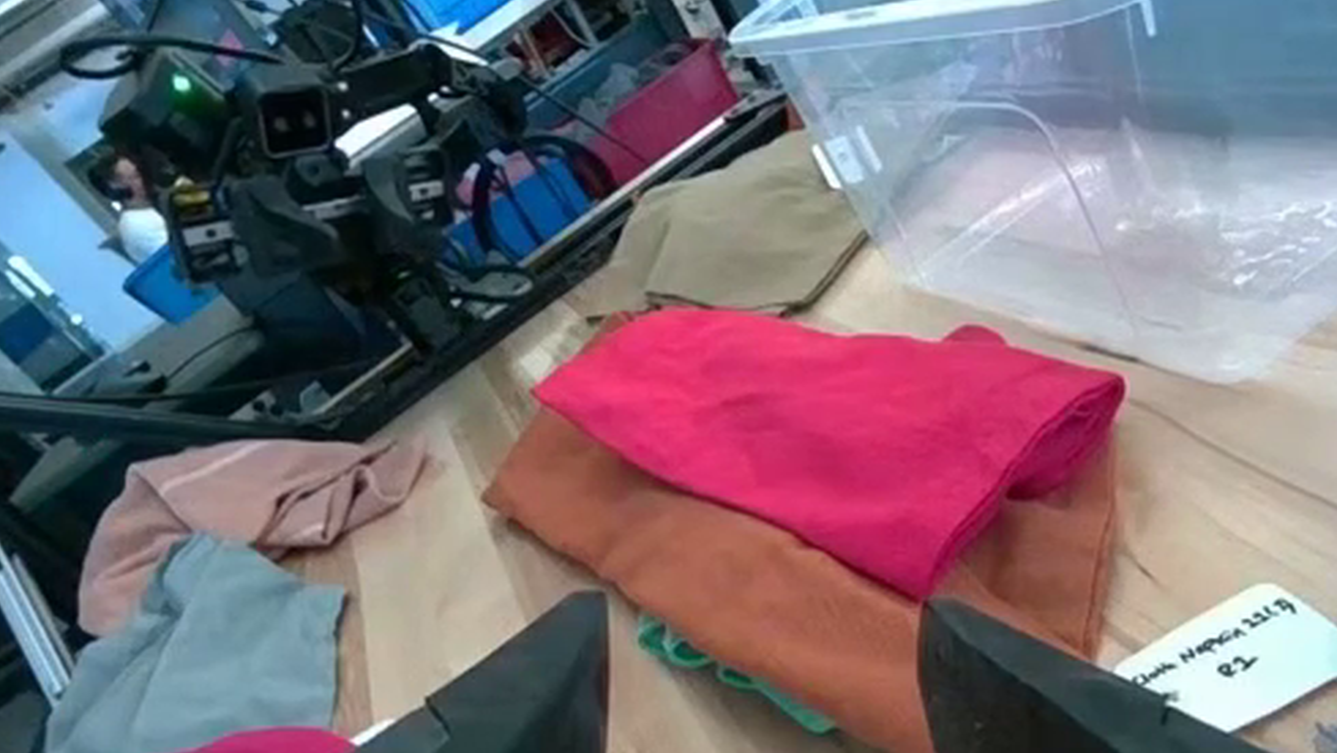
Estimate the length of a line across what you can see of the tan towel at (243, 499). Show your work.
Real size ≈ 24.0 cm
Edges: (85, 563), (387, 442)
Apparent size = sqrt((387 - 85)^2 + (563 - 442)^2) = 325 px
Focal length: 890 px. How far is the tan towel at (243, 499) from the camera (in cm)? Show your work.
Depth = focal length * real size / apparent size = 890 * 24.0 / 325 = 65.7 cm
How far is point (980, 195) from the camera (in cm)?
35.3
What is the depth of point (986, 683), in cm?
8.6
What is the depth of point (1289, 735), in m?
0.210
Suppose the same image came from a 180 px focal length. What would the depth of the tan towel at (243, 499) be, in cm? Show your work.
Depth = focal length * real size / apparent size = 180 * 24.0 / 325 = 13.3 cm
